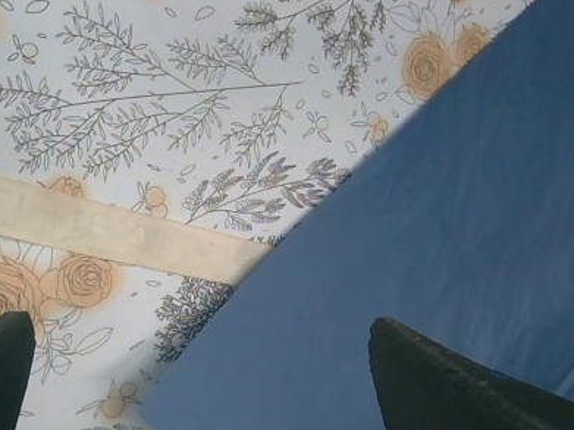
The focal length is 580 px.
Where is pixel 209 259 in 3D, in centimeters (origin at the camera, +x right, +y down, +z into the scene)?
(-4.0, 2.3, 29.5)

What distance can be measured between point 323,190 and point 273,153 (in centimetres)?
3.9

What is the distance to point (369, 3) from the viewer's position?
340mm

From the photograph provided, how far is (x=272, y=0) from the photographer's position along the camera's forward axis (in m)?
0.305

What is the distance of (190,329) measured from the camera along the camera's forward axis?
29.2 centimetres

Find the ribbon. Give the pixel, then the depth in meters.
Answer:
(38, 209), 0.245 meters

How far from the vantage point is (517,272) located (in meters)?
0.434

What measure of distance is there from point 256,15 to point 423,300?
20.5 cm

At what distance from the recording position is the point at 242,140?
302 mm

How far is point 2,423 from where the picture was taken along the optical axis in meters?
0.118

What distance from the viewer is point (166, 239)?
281 mm

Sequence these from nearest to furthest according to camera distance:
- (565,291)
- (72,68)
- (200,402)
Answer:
(72,68)
(200,402)
(565,291)

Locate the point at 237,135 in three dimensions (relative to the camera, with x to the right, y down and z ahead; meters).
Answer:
(-0.026, -0.040, 0.299)

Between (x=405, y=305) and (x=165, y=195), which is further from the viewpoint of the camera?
(x=405, y=305)

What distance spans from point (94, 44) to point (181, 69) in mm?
43

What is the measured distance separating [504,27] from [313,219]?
191 millimetres

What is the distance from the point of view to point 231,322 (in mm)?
293

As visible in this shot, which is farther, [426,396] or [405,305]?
[405,305]
